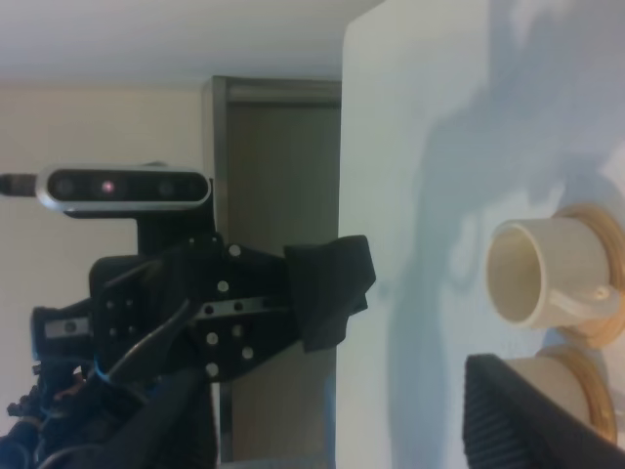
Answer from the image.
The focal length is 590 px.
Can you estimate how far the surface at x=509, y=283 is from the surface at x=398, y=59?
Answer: roughly 31.4 cm
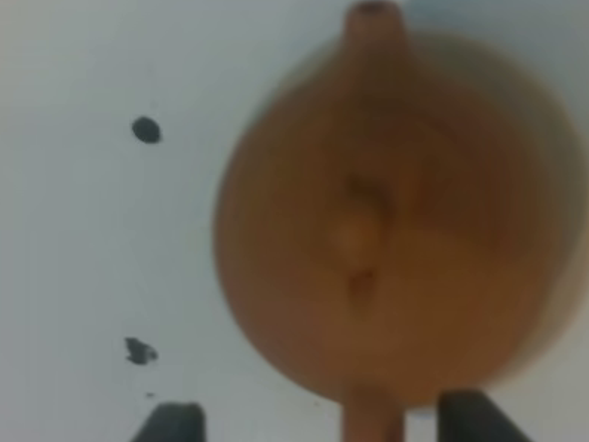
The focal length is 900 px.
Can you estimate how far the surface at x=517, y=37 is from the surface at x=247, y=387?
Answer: roughly 13.4 cm
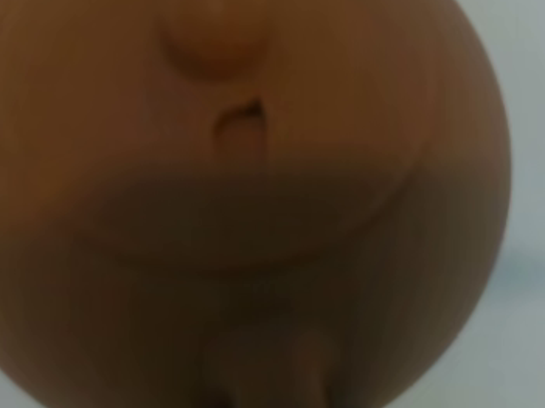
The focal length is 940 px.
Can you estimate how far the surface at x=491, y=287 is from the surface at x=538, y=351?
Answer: roughly 2.6 cm
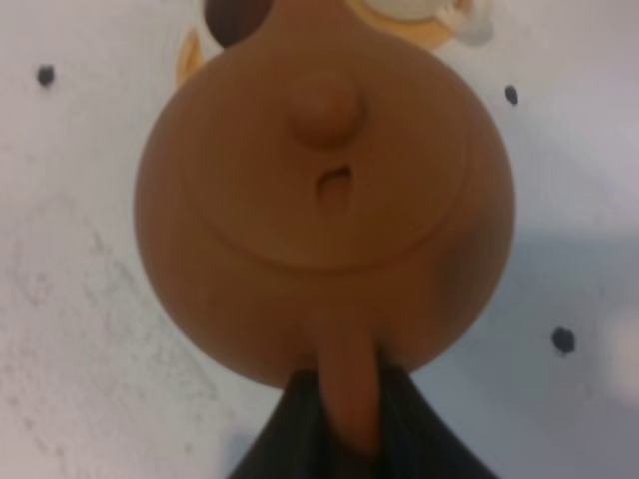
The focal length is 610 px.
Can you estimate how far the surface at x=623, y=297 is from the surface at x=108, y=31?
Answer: roughly 24.3 cm
